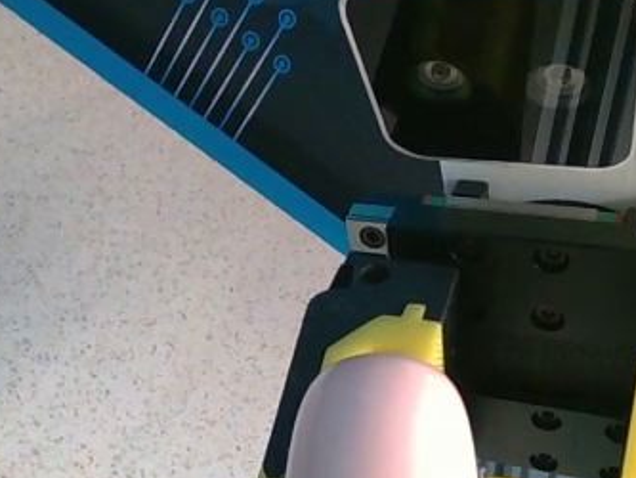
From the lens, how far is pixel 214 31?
73.0 centimetres

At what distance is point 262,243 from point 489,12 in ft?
1.82

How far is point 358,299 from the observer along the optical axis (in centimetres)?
14.1

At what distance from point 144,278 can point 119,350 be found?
75 mm

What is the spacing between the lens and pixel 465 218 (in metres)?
0.15

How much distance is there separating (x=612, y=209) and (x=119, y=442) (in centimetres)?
35.0

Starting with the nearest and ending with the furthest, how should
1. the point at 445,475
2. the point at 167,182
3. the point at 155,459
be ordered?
1. the point at 445,475
2. the point at 155,459
3. the point at 167,182

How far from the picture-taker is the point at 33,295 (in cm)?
47.5

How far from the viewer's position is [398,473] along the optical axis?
0.07 m

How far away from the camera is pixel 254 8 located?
70.9cm

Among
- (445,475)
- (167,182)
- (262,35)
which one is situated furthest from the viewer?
(262,35)

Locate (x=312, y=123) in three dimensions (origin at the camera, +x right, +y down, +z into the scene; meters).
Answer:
(-0.005, -0.114, 0.740)

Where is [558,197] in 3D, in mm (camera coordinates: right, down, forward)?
(52, -9, 157)

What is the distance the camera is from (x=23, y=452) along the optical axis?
0.40 metres

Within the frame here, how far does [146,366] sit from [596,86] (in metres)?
0.42

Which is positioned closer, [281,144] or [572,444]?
[572,444]

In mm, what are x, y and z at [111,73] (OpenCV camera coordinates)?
(-198, -159, 733)

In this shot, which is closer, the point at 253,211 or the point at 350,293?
the point at 350,293

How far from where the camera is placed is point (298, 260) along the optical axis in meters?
0.66

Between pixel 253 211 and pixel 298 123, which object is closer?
pixel 253 211

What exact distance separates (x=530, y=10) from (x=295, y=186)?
0.67 metres

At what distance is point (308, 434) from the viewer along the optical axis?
0.247 feet

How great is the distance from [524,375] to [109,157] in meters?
0.52
